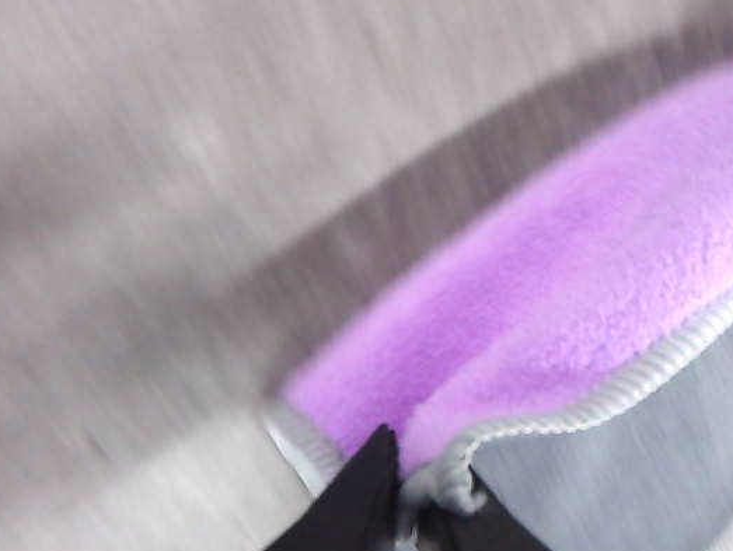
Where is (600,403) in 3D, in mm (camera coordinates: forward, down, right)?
(116, 24, 44)

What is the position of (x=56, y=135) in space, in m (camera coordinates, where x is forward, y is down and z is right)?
(0.128, -0.027, -0.060)

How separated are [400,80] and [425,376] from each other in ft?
0.242

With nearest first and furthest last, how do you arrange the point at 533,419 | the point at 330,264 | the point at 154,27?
the point at 533,419 < the point at 154,27 < the point at 330,264

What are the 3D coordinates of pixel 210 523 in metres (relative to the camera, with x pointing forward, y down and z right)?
(0.149, 0.057, -0.036)

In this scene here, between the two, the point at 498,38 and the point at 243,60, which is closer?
the point at 243,60

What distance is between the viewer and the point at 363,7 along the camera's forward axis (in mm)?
154

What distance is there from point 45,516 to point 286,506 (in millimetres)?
52

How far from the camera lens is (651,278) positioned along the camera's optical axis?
0.434ft

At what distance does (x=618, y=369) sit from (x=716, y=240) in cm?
4.0

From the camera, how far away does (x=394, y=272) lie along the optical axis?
16.4cm

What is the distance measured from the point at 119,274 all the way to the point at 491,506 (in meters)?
0.089

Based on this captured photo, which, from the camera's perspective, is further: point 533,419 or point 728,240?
point 728,240

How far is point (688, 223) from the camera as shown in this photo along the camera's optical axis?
140 mm

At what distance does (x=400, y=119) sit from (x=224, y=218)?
51mm

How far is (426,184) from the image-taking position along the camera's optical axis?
0.166 meters

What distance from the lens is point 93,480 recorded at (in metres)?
0.137

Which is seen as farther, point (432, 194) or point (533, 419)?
point (432, 194)

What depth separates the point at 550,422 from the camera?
113 mm

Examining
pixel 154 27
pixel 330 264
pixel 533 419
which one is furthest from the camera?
pixel 330 264

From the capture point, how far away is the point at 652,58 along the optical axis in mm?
197

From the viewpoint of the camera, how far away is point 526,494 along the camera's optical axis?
190 millimetres
